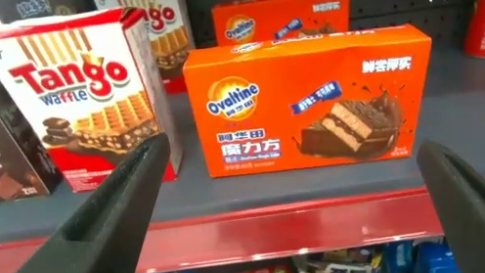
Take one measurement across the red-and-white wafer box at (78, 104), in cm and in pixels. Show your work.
Actual size ≈ 10.1 cm
Edges: (27, 118), (160, 83)
Size in the image = √((160 − 27)² + (118 − 83)²) = 138 px
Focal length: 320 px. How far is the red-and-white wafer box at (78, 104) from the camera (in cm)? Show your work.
Distance = focal length × actual size ÷ size in the image = 320 × 10.1 ÷ 138 = 23.4 cm
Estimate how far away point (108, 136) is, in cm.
24.0
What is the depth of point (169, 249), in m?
0.254
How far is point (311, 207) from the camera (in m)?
0.246
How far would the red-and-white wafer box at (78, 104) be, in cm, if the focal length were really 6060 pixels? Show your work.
Distance = focal length × actual size ÷ size in the image = 6060 × 10.1 ÷ 138 = 443.5 cm
